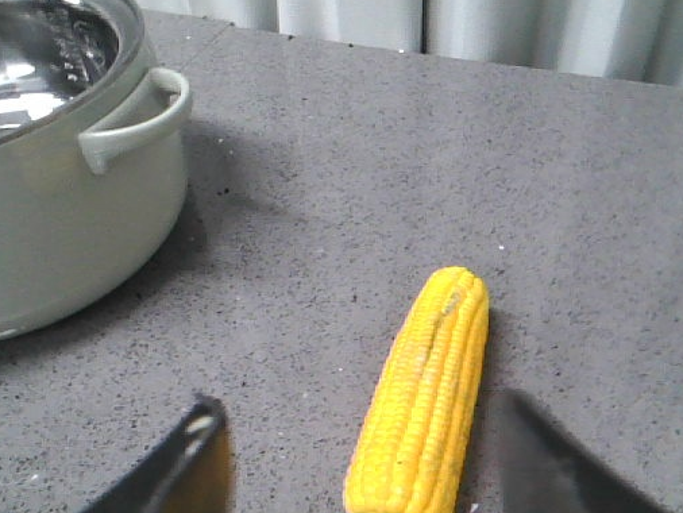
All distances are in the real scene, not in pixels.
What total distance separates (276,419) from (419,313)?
0.308 feet

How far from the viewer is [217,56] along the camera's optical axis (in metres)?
0.649

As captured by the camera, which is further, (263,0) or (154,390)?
(263,0)

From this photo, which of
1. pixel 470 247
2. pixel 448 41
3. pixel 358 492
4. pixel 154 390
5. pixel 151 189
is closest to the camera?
pixel 358 492

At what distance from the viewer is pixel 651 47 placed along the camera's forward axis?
604mm

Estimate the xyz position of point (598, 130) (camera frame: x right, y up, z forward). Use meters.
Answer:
(0.208, 0.102, 0.532)

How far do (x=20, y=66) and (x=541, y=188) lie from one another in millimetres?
384

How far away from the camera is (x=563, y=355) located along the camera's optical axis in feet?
1.222

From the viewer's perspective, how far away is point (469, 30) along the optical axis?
622mm

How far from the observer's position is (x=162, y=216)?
413mm

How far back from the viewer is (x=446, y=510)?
27.7 cm

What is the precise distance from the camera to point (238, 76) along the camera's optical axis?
619 mm

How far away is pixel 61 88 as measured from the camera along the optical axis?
1.592ft

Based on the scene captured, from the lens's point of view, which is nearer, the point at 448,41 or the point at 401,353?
the point at 401,353

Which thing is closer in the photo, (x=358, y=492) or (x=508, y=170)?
(x=358, y=492)

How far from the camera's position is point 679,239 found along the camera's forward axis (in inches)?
17.17

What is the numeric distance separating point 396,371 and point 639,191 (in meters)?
0.268

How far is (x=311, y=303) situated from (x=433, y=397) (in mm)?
131

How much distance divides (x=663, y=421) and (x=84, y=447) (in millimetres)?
298

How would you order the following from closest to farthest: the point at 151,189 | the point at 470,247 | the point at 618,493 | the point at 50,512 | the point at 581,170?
1. the point at 618,493
2. the point at 50,512
3. the point at 151,189
4. the point at 470,247
5. the point at 581,170

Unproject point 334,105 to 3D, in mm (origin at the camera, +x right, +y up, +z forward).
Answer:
(-6, 131, 576)

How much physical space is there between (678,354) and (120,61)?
34.7 centimetres

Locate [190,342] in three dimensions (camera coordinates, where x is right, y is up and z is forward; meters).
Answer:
(-0.088, -0.050, 0.390)
